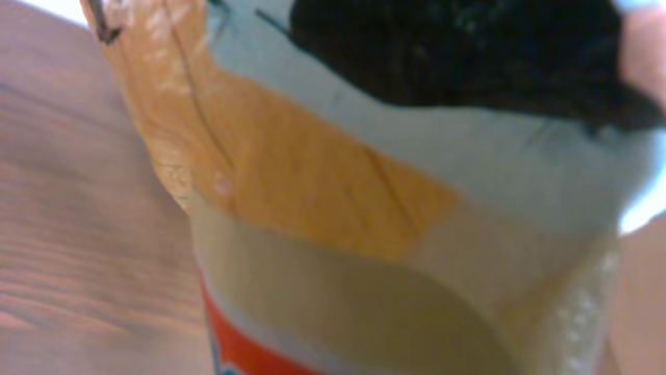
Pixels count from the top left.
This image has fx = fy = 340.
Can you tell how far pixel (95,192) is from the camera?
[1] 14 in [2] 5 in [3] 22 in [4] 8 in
[1]
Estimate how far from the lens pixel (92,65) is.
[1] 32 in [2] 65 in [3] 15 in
[3]
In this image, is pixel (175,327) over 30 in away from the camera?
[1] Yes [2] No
[2]
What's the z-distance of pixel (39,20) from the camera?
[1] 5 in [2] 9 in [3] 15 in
[3]
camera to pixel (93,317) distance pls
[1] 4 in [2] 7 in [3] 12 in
[3]
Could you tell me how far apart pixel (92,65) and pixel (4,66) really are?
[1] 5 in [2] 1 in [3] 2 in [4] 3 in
[4]
